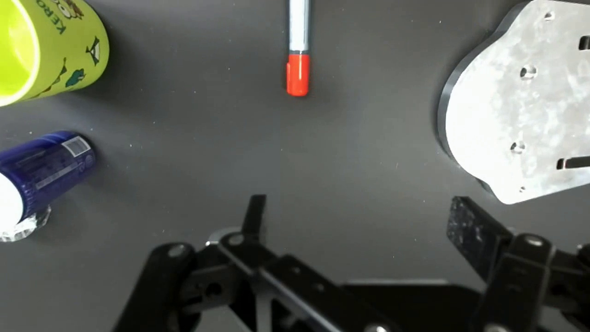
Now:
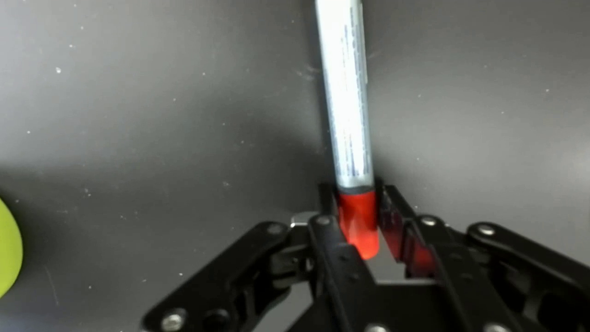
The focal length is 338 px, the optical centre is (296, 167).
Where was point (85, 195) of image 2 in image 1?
[150, 31]
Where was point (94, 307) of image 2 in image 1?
[141, 103]
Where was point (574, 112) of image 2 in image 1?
[425, 37]
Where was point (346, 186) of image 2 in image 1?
[292, 50]
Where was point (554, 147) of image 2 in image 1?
[412, 56]
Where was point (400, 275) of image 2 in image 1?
[318, 119]
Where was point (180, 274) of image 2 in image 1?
[194, 92]
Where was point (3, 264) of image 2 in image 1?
[101, 59]
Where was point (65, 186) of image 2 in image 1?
[139, 24]
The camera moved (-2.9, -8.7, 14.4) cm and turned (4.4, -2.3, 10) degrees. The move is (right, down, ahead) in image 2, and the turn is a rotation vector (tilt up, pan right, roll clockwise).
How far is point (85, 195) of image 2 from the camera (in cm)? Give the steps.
Match in image 1: (150, 31)
Lens distortion: small
Corrected for the turn = (150, 31) rotated by (-4.4, 2.3, -10) degrees = (151, 87)
Shift in y = 87 - 195 = -108 px
Pixels from centre = 87 - 167 = -80 px
Depth = (focal length * move down - pixels from centre * move ahead) / shift = (338 * (-8.7) - (-80) * 14.4) / (-108) = (-2940.6 - (-1152)) / (-108) = -1788.6 / (-108) = 16.6 cm
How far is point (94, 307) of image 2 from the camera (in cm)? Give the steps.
Match in image 1: (141, 103)
Lens distortion: small
Corrected for the turn = (141, 103) rotated by (-4.4, 2.3, -10) degrees = (152, 156)
Shift in y = 156 - 307 = -151 px
Pixels from centre = 156 - 167 = -11 px
Depth = (focal length * move down - pixels from centre * move ahead) / shift = (338 * (-8.7) - (-11) * 14.4) / (-151) = (-2940.6 - (-158.4)) / (-151) = -2782.2 / (-151) = 18.4 cm
